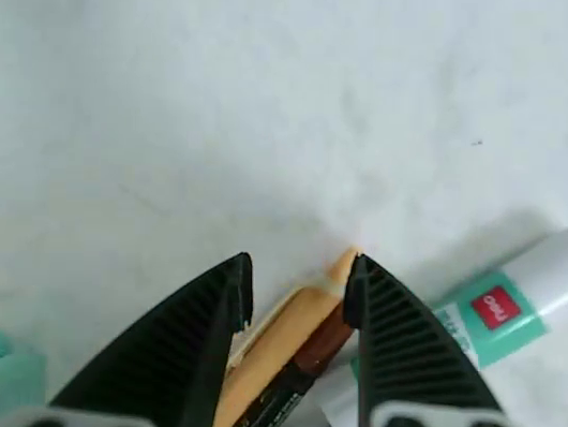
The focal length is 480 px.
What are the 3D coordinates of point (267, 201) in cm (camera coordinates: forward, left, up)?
(16.6, 0.6, 0.4)

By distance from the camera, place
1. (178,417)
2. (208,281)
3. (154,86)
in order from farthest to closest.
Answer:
1. (154,86)
2. (208,281)
3. (178,417)

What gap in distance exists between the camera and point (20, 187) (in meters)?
0.18

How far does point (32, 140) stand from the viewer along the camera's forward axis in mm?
179

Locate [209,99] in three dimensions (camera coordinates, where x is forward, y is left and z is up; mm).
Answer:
(167, 26, 39)

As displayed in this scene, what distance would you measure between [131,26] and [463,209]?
0.13 meters

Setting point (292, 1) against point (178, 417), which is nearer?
point (178, 417)

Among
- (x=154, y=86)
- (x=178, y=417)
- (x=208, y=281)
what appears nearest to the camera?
(x=178, y=417)

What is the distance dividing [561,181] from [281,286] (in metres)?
0.10

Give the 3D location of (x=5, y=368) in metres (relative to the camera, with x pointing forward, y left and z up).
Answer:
(0.177, 0.102, -0.057)

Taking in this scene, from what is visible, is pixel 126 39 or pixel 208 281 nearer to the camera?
pixel 208 281

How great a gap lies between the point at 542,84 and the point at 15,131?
0.18 metres

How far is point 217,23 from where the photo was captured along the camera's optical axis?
165 mm

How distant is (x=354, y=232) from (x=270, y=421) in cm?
7.1

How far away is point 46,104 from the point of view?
0.18m

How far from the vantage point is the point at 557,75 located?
14.9cm

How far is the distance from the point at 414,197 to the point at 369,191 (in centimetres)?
1.5

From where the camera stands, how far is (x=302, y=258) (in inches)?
6.54

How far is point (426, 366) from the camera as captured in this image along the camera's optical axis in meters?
0.10

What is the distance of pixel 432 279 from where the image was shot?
0.519 feet

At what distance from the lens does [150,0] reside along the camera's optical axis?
16.8 cm

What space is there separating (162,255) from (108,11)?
0.289 feet

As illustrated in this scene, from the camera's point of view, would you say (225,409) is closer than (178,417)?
No
